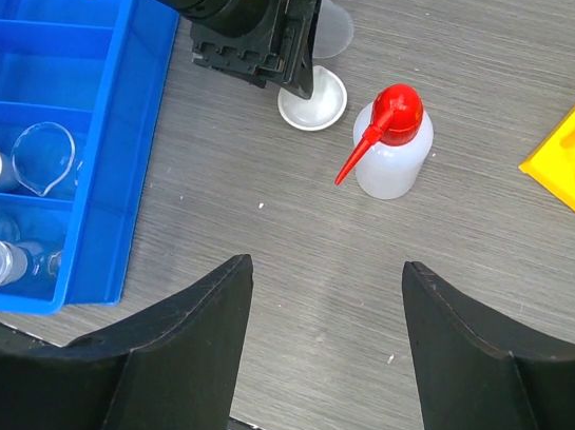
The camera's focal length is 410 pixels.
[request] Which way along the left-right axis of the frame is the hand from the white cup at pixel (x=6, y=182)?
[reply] Right.
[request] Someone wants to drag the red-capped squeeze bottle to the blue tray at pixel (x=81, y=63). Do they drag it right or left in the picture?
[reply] Left.
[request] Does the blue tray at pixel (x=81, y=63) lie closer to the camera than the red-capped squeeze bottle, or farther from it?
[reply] Farther.
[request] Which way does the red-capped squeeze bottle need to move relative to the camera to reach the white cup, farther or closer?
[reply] Farther.
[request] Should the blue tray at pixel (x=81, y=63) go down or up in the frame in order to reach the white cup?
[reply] Down.
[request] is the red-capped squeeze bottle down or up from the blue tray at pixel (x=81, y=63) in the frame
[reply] Down.
